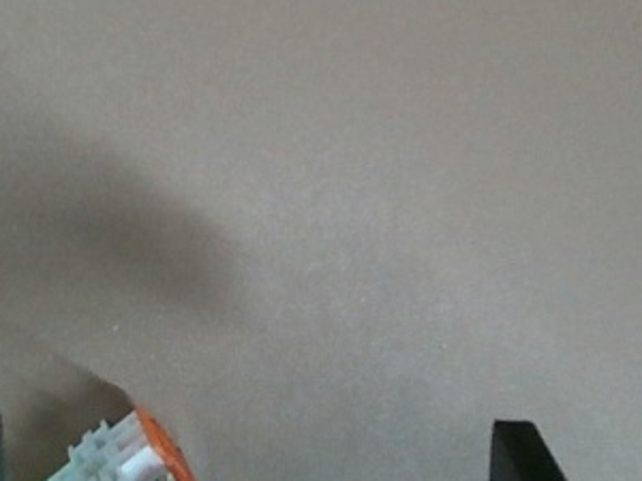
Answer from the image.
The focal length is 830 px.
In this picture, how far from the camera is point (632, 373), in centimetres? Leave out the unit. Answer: 25.9
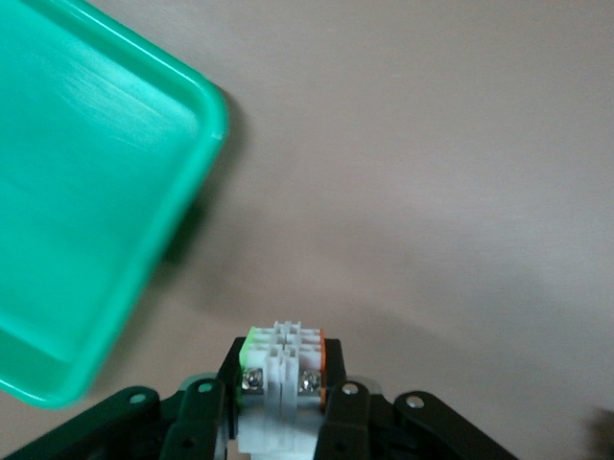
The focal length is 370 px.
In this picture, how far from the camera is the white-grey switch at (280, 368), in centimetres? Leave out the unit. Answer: 13.3
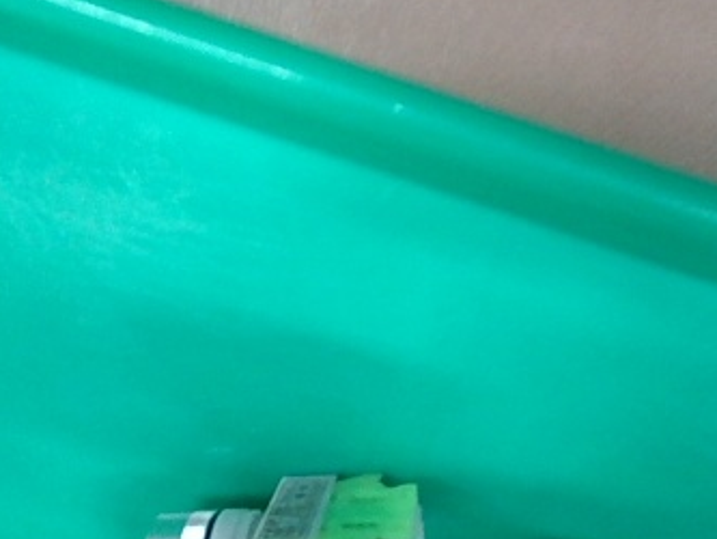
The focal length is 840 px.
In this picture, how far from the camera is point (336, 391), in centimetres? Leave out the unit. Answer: 19.4
